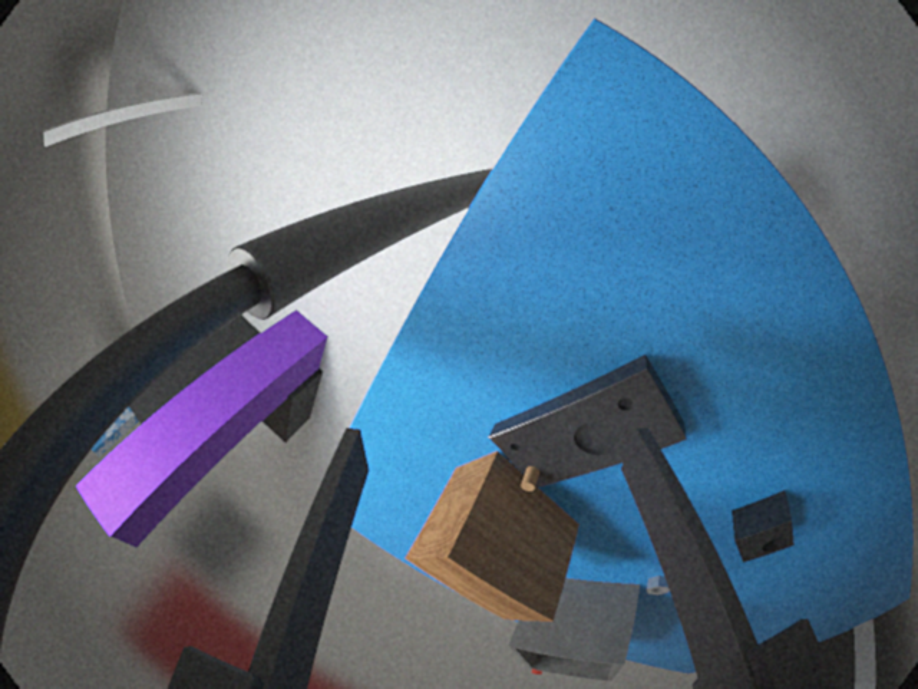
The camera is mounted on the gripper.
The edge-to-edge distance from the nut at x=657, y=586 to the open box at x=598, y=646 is 1.4 cm.
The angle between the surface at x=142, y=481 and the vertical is 0 degrees.
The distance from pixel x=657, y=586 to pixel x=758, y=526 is 20.2 cm.
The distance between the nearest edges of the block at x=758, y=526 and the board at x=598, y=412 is 14.9 cm.
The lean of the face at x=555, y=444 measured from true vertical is 90 degrees.
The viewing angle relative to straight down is 40 degrees.
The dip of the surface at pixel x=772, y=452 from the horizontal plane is 0 degrees.
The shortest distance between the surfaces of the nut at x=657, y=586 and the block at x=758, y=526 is 14.0 cm.
